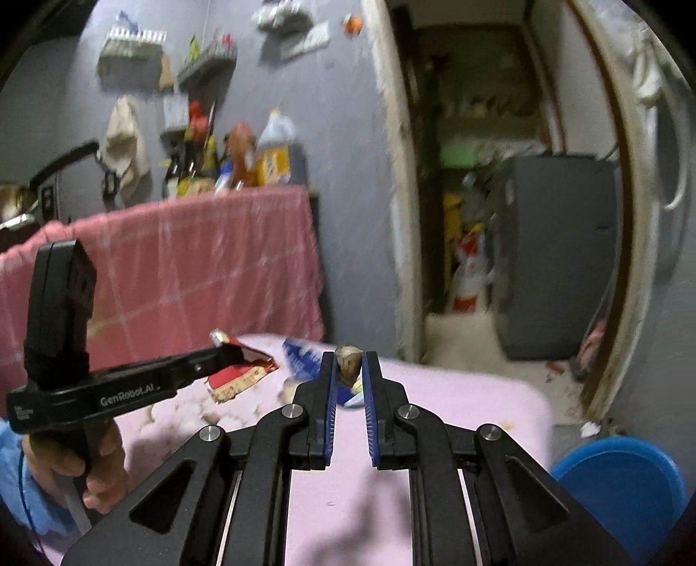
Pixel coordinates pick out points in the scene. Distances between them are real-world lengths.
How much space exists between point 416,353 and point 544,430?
618 mm

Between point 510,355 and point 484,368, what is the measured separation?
0.444ft

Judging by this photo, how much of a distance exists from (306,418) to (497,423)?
0.206 metres

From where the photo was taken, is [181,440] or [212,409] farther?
[212,409]

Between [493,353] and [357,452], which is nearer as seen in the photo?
[357,452]

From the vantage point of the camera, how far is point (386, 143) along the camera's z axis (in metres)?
0.592

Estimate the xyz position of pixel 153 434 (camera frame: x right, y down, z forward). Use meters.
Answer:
(-0.205, 0.154, 0.200)

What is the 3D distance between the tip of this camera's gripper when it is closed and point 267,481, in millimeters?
84

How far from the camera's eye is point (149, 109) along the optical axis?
23.59 inches

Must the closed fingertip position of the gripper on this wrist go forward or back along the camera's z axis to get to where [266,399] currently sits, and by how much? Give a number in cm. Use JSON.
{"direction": "forward", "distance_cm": 14.8}

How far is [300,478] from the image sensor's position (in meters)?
0.174

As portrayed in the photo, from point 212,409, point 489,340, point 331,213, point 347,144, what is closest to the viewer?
point 212,409

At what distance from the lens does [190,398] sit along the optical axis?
26.4cm

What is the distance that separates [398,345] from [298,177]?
0.554 meters

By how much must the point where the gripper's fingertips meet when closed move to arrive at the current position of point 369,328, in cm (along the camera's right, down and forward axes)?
(7.1, 7.5, 65.8)

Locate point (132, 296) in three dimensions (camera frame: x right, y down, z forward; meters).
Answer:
(-0.300, 0.009, 0.288)

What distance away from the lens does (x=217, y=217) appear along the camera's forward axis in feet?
1.366

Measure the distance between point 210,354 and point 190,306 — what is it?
0.897 ft

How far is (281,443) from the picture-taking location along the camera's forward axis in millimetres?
63

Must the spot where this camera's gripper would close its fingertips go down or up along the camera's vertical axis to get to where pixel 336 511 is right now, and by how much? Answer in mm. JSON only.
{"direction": "down", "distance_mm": 119}

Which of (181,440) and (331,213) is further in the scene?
(331,213)

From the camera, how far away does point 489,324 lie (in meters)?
1.327

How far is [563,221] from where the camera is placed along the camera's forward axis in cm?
71.5

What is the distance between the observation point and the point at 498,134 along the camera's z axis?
1.378 meters

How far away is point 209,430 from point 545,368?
125.2 centimetres

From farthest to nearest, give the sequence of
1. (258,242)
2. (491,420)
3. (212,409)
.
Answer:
(258,242) > (212,409) > (491,420)

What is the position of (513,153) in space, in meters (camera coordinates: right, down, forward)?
(1.139, -0.929, 1.380)
